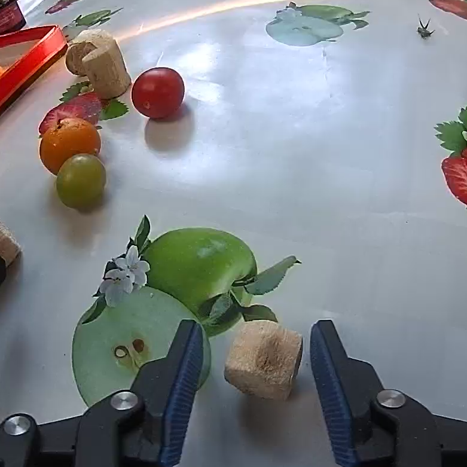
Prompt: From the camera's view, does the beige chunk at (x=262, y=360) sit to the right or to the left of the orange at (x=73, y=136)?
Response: right

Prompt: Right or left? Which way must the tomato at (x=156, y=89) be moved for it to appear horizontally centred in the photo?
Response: right

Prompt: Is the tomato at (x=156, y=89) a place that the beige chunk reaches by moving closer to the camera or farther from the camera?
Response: farther

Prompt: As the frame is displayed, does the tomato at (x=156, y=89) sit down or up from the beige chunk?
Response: up

